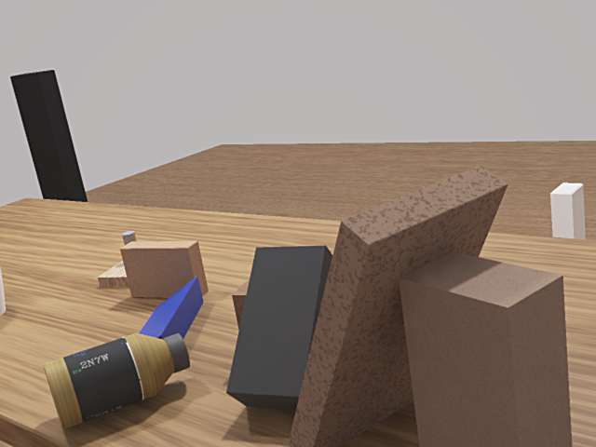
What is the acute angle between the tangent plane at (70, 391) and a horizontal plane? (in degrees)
66
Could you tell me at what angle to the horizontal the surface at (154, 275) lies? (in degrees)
90
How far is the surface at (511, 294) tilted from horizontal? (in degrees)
0
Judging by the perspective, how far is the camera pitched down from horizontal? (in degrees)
17
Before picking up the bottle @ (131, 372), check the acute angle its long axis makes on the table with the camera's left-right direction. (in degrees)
27
